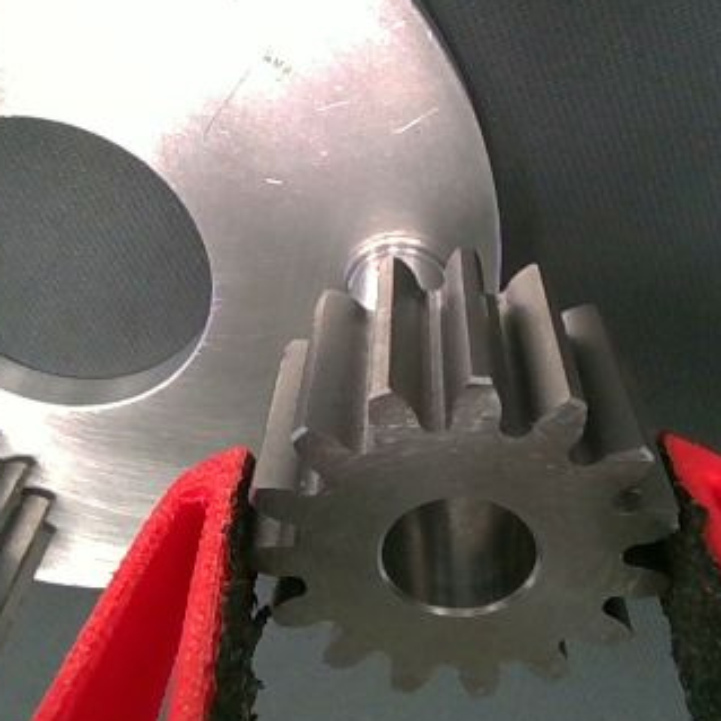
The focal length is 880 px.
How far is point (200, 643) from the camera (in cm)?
6.8
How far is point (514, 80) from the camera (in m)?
0.122
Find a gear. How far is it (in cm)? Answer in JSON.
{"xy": [464, 493], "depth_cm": 8.1}
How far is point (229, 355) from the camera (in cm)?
13.8
